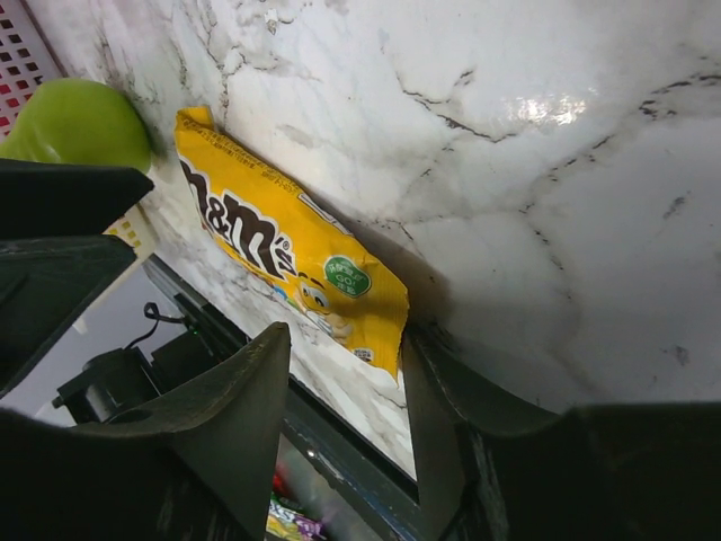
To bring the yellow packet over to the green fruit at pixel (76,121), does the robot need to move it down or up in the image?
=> up
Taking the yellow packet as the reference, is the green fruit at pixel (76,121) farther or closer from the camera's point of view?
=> farther
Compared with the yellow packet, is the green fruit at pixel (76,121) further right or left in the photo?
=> left
